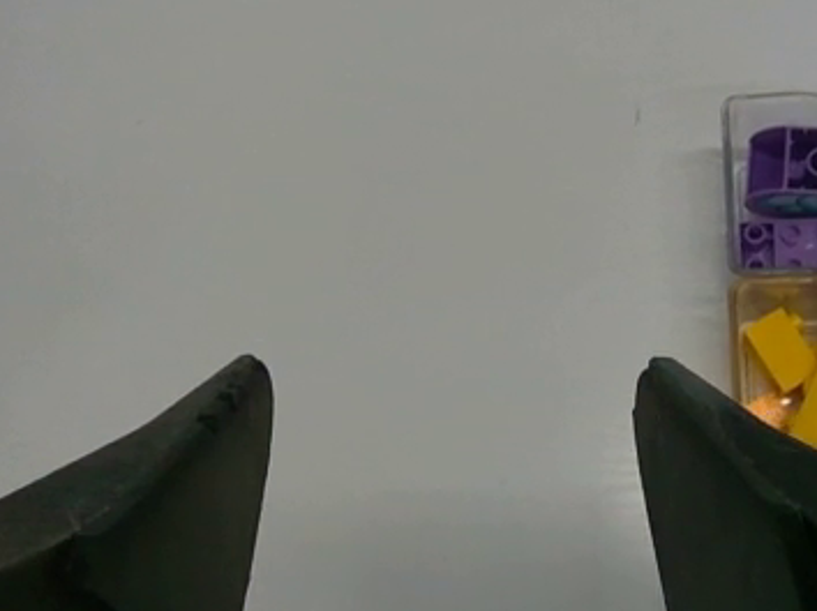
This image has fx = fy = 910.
To tow the purple lego at (x=808, y=171) toward the nearer side edge of the picture, do you pull it right? yes
Assuming x increases rightward, does the purple lego at (x=808, y=171) have a larger x-coordinate than the image's centre pixel? yes
